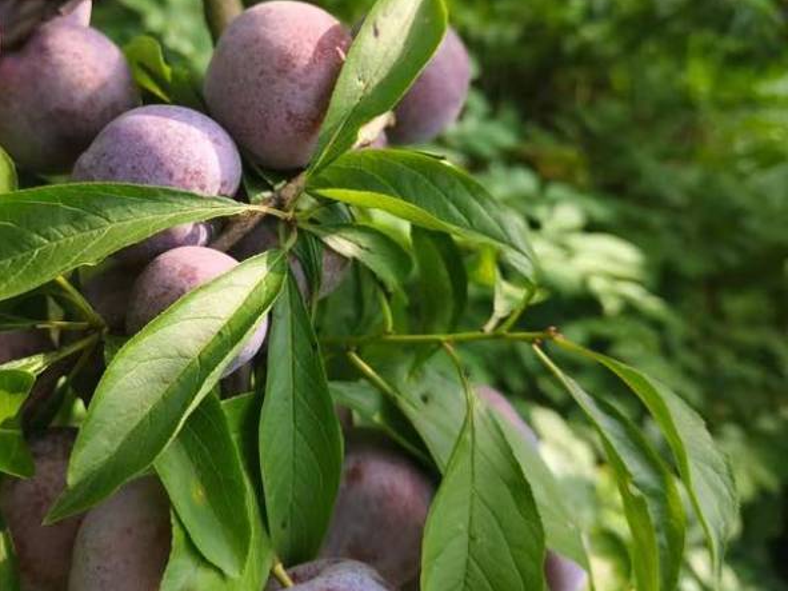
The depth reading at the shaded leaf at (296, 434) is 12 inches.
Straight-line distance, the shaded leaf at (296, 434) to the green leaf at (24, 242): 3 inches.
